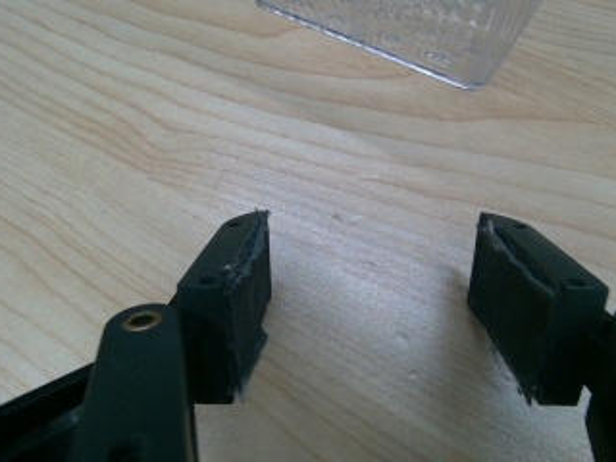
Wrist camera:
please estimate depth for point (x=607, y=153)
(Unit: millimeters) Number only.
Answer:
125
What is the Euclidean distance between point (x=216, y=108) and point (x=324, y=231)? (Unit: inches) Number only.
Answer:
2.4
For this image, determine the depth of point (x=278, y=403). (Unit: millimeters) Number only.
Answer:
97
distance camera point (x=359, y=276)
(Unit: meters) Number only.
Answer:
0.110
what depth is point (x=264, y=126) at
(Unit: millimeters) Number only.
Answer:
138
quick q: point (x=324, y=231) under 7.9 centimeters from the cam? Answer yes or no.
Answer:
no
